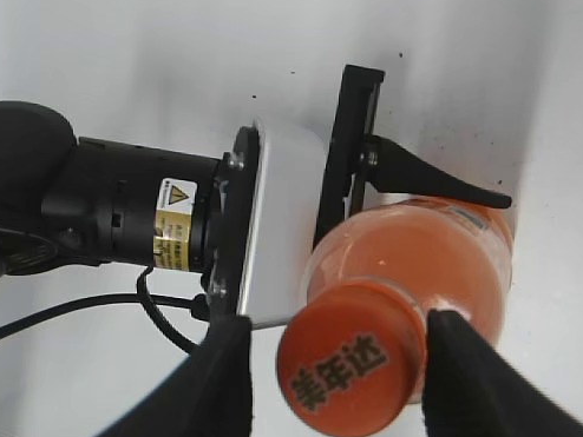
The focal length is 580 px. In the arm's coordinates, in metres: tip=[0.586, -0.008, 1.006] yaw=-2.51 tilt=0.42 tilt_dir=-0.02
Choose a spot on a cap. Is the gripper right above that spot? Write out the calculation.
Cap: at (336, 379)
Spot straight below the gripper: (339, 355)
Gap right in the picture: about 0.003 m
Gap up in the picture: about -0.001 m
Picture right, in the arm's axes = (cos(yaw), sin(yaw)) = (cos(-2.51), sin(-2.51)) = (-0.807, -0.590)
Picture up, in the arm's axes = (-sin(yaw), cos(yaw)) = (0.590, -0.807)
Move = gap right * picture right + gap up * picture up = 0.003 * (-0.807, -0.590) + (-0.001) * (0.590, -0.807) = (-0.003, -0.001) m
Goal = tip + move = (0.586, -0.008) + (-0.003, -0.001) = (0.583, -0.009) m
Distance to move = sqrt((-0.003)^2 + (-0.001)^2) = 0.003 m
Lined up (within 0.02 m)? 0.003 < 0.02, so yes
